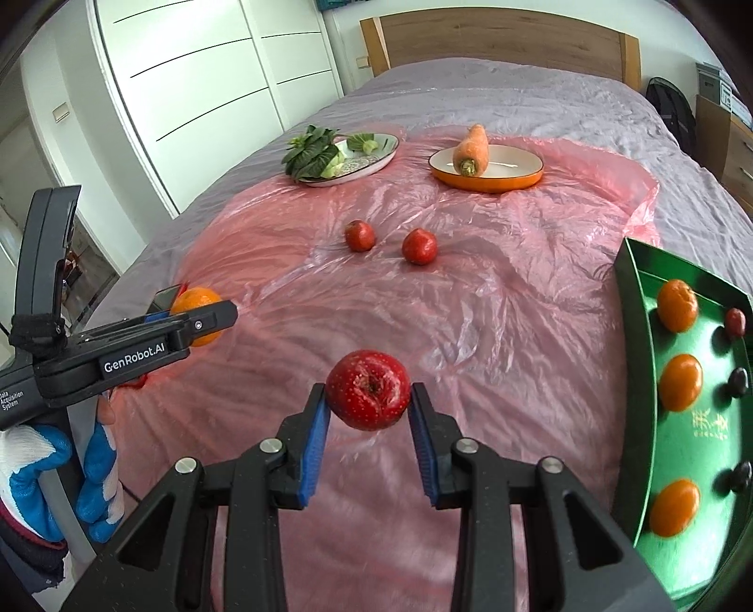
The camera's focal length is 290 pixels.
The photo places the red apple located at [367, 390] at a depth of 100 millimeters.
The physical width of the red apple located at [367, 390] comes out to 31 millimeters.
